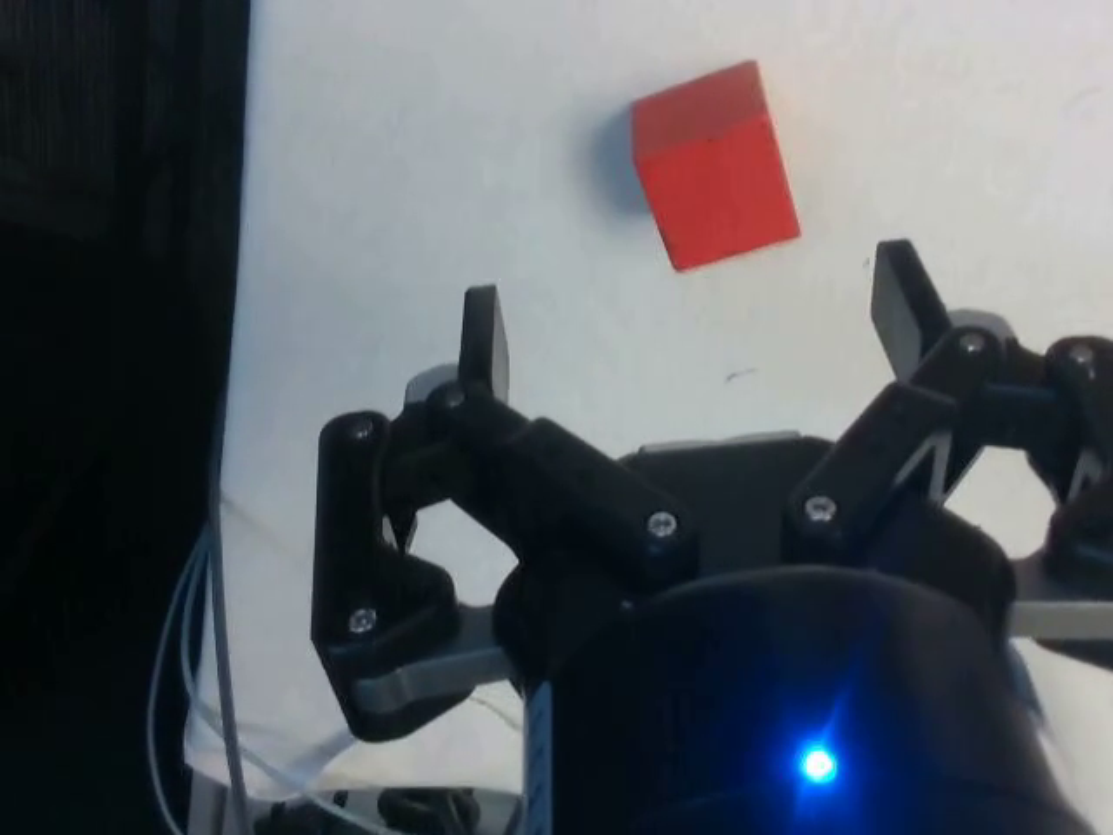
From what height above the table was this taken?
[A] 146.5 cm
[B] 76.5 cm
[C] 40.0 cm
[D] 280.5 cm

C

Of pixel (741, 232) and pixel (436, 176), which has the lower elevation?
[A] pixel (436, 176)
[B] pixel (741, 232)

A

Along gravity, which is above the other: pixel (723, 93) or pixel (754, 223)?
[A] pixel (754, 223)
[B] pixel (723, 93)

A

